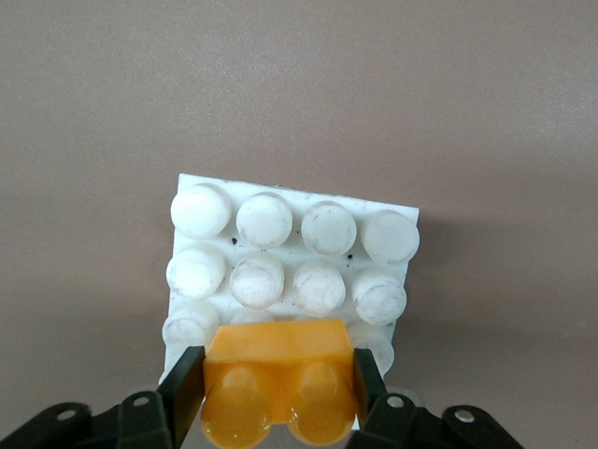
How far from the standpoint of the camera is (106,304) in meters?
0.21

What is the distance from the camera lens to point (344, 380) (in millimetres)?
138

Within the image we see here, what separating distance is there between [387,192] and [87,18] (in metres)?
0.18

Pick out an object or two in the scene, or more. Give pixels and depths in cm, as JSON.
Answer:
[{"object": "yellow block", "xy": [278, 378], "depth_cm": 14.1}]

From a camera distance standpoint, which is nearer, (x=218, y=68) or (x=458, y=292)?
(x=218, y=68)

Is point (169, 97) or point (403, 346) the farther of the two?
point (403, 346)

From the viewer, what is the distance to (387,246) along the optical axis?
18.7cm

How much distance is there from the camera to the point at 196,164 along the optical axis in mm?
195

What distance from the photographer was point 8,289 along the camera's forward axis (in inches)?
8.12

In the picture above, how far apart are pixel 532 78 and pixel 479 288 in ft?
0.39

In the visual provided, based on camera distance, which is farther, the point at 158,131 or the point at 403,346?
the point at 403,346

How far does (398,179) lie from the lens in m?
0.20

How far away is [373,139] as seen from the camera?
194mm

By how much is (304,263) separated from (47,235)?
0.14 m

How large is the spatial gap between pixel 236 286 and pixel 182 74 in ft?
0.37

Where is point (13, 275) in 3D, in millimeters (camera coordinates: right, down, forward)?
(-165, 27, 205)

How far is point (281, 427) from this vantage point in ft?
0.76

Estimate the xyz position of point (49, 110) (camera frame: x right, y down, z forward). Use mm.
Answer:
(-132, -61, 187)
